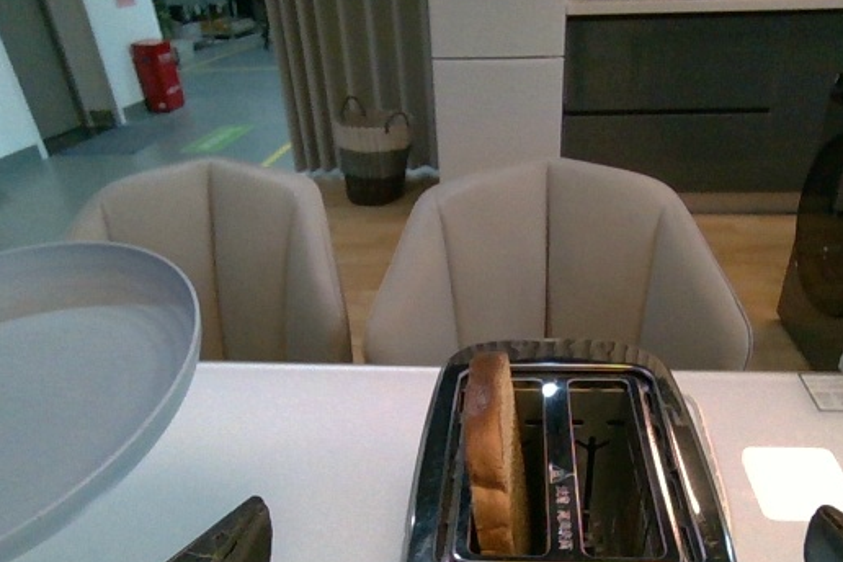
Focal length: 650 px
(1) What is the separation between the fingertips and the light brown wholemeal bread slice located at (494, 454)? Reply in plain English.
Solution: It measures 21.1 centimeters.
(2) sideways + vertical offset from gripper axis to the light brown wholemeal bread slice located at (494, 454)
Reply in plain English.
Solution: Shift 0.4 centimeters to the left and 11.8 centimeters down.
